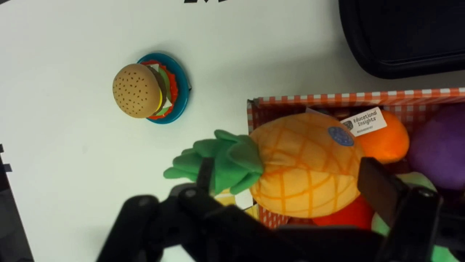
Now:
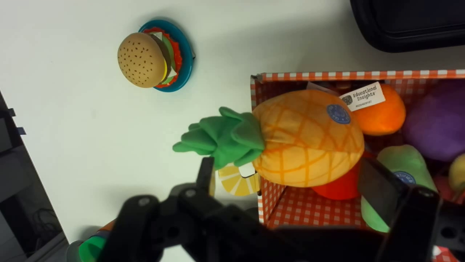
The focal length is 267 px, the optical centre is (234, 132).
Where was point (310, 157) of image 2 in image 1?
[314, 181]
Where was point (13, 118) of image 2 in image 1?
[1, 154]
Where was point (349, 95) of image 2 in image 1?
[349, 120]
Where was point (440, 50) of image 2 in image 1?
[437, 77]
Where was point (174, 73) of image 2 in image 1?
[169, 104]
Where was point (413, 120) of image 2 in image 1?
[418, 146]
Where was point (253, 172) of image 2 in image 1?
[250, 204]
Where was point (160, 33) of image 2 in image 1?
[156, 65]
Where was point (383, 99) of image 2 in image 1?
[385, 125]
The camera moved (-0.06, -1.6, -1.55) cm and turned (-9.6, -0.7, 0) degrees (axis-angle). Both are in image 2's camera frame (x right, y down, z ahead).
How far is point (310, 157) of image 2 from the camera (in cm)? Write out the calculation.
Same point in image 1: (314, 181)
Lens distortion: small
With the camera's turn undone = (314, 181) rotated by (9.6, 0.7, 0) degrees = (316, 136)
Shift in y = 136 - 157 = -21 px
Pixels from centre = 136 - 132 = 4 px
Depth = (focal length * move down - pixels from centre * move ahead) / shift = (267 * (-1.6) - 4 * (-1.55)) / (-21) = (-427.2 - (-6.2)) / (-21) = -421 / (-21) = 20.0 cm
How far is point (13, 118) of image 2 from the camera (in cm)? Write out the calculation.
Same point in image 1: (1, 154)
Lens distortion: small
With the camera's turn undone = (1, 154) rotated by (9.6, 0.7, 0) degrees = (7, 109)
Shift in y = 109 - 118 = -9 px, too small to triangulate
Estimated depth: about 56.8 cm
